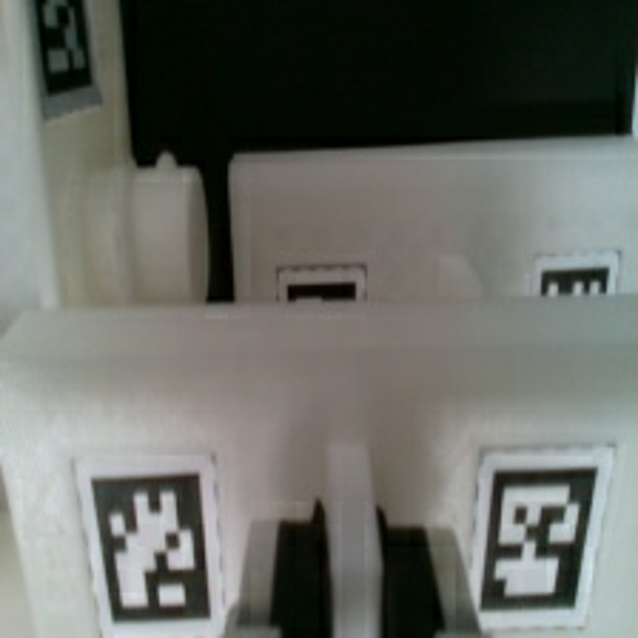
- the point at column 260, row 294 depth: 13 centimeters.
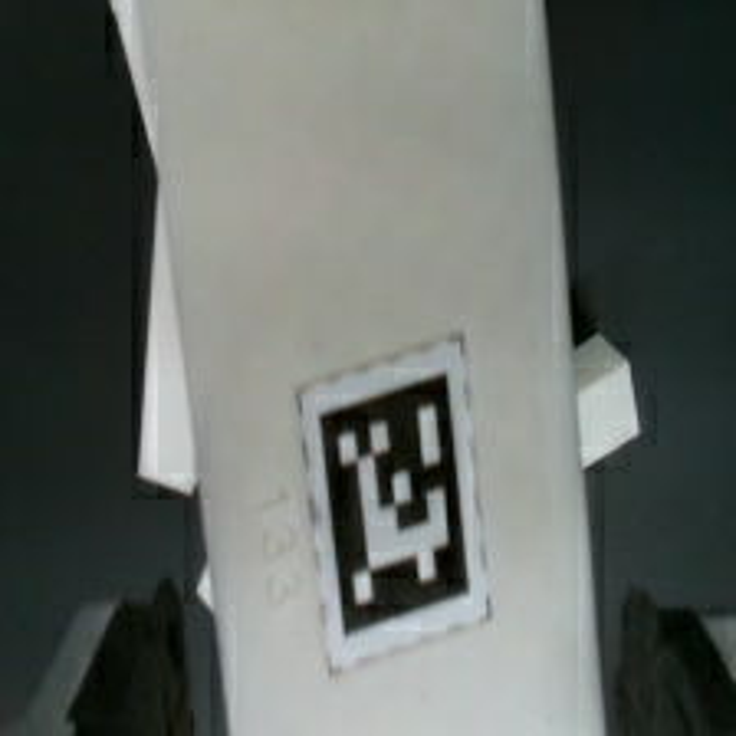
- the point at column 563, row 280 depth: 8 centimeters.
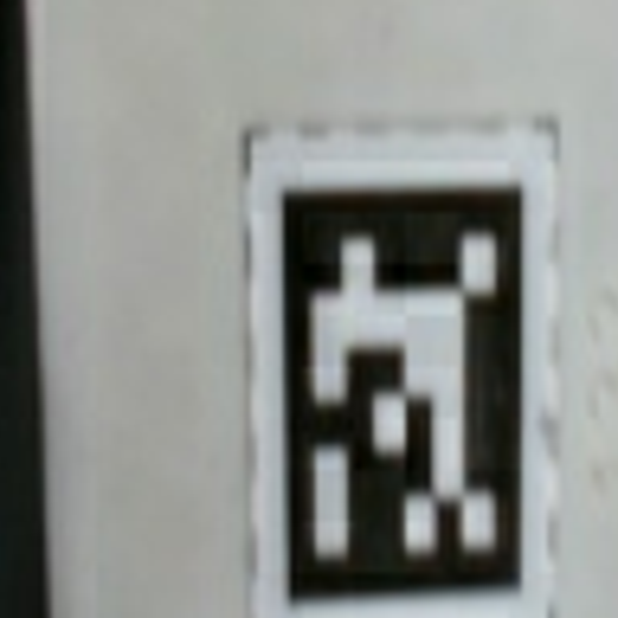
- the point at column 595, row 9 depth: 8 centimeters.
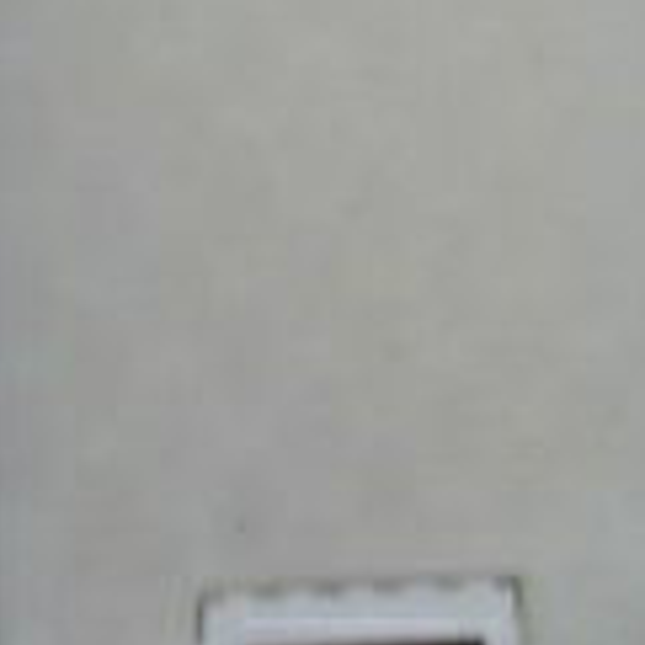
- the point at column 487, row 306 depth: 7 centimeters.
